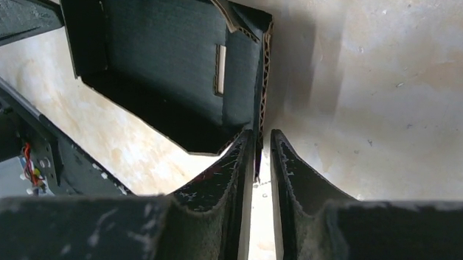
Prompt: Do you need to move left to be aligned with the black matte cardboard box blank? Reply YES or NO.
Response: YES

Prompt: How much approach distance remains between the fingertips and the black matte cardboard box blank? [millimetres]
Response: Approx. 67mm.

